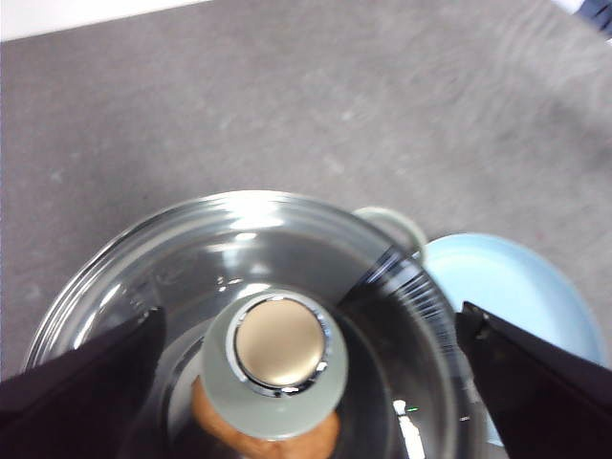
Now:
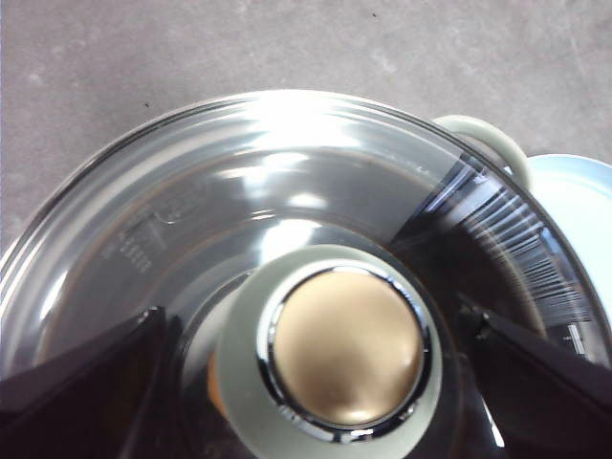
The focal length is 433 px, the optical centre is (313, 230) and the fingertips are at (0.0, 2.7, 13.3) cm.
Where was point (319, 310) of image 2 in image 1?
[263, 322]
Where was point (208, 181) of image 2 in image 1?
[197, 253]
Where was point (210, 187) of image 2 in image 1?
[197, 258]
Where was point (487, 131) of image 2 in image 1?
[395, 218]
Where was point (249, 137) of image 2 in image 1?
[226, 222]
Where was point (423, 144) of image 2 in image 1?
[347, 227]
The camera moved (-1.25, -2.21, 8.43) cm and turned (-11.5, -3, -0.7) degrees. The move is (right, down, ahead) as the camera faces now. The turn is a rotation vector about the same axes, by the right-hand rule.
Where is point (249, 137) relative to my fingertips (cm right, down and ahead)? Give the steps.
Match in image 1: (226, 222)
Lens distortion: small
Corrected for the turn = (226, 222) rotated by (11.5, 3, 0.7) degrees = (248, 133)
Shift in y = 133 - 137 = -4 px, too small to triangulate
Estimated depth ≈ 19.5 cm
Right of the camera = (x - centre x) * depth / focal length = (249 - 313) * 19.5 / 433 = -2.9 cm
Down from the camera = (y - centre y) * depth / focal length = (137 - 230) * 19.5 / 433 = -4.2 cm
From the fingertips = (right, down, depth) - fingertips = (-2.9, -4.2, 19.5) - (0.0, 2.7, 13.3) = (-2.9, -6.9, 6.2) cm
Between the fingers? no
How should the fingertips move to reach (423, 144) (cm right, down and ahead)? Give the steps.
Match in image 1: (347, 227)
Lens distortion: small
Corrected for the turn = (347, 227) rotated by (11.5, 3, 0.7) degrees = (372, 139)
Shift in x = 372 - 423 = -51 px
Pixels from centre = 372 - 313 = 59 px
Depth = (focal length * move right - pixels from centre * move ahead) / shift = (433 * (-1.25) - 59 * 8.43) / (-51) = (-541.25 - 497.37) / (-51) = -1038.62 / (-51) = 20.4 cm
Right of the camera = (x - centre x) * depth / focal length = (423 - 313) * 20.4 / 433 = 5.2 cm
Down from the camera = (y - centre y) * depth / focal length = (144 - 230) * 20.4 / 433 = -4.1 cm
From the fingertips = (right, down, depth) - fingertips = (5.2, -4.1, 20.4) - (0.0, 2.7, 13.3) = (5.2, -6.8, 7.1) cm
Between the fingers? no
